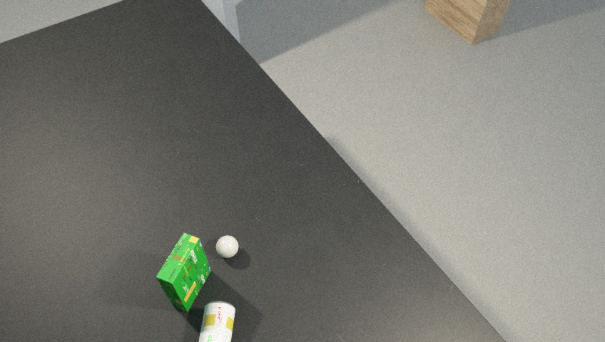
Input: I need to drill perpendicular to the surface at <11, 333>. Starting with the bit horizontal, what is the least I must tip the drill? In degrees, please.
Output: roughly 90 deg
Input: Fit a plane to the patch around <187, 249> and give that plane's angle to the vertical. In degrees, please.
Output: roughly 89 deg
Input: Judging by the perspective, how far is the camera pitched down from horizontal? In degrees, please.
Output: roughly 54 deg
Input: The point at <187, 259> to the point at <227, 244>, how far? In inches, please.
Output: roughly 5 inches
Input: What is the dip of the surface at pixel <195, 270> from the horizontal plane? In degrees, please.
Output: roughly 90 deg
